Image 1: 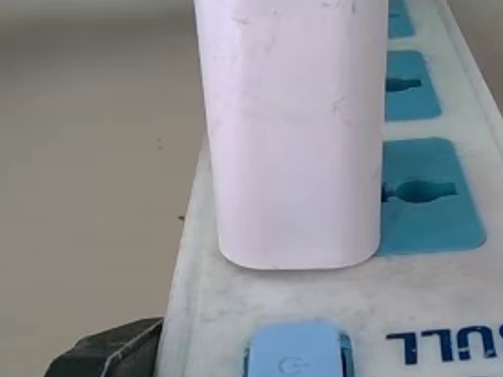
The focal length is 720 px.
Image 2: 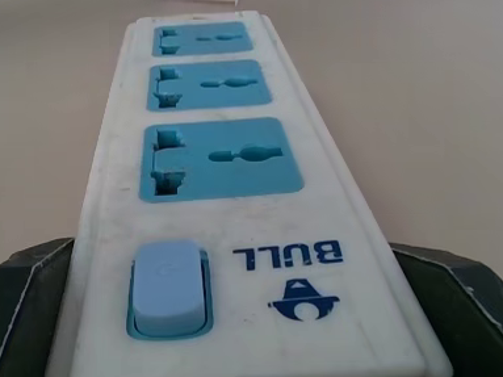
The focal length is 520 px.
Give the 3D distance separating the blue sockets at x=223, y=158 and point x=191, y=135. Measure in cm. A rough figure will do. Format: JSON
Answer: {"estimate_cm": 1}
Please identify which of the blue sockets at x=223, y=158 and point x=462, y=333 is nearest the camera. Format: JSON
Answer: {"estimate": "point x=462, y=333"}
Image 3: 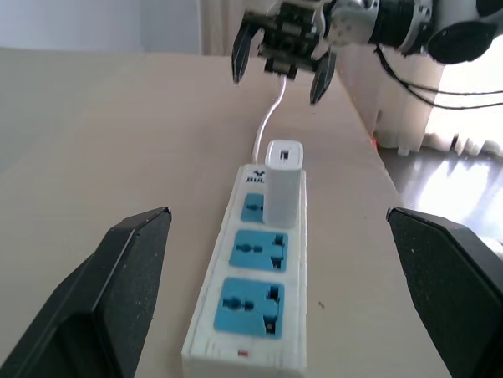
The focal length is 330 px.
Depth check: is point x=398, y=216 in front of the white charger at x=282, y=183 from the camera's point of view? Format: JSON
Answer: {"estimate": true}
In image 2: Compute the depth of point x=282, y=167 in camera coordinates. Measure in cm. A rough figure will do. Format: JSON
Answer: {"estimate_cm": 11}
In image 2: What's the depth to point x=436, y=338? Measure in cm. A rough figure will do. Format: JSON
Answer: {"estimate_cm": 7}
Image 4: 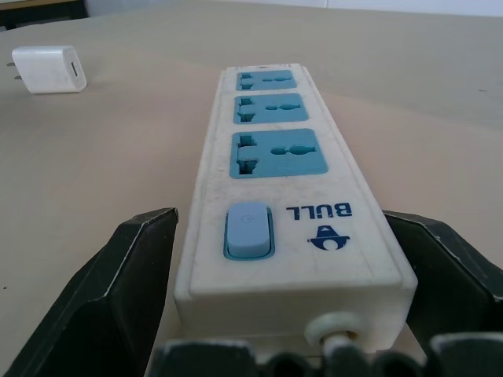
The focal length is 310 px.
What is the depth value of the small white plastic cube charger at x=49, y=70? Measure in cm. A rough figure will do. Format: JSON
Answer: {"estimate_cm": 26}
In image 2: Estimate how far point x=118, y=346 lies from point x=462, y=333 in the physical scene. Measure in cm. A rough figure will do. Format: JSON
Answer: {"estimate_cm": 5}
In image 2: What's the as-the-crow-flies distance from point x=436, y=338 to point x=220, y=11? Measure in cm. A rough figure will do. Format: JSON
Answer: {"estimate_cm": 25}
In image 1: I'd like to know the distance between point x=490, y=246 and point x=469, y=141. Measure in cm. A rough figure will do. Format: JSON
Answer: {"estimate_cm": 3}
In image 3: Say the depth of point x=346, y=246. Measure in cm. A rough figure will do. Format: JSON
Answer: {"estimate_cm": 26}
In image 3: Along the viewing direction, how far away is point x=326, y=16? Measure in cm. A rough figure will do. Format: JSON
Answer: {"estimate_cm": 34}
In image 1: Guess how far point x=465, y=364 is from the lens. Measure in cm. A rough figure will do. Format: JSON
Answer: {"estimate_cm": 8}
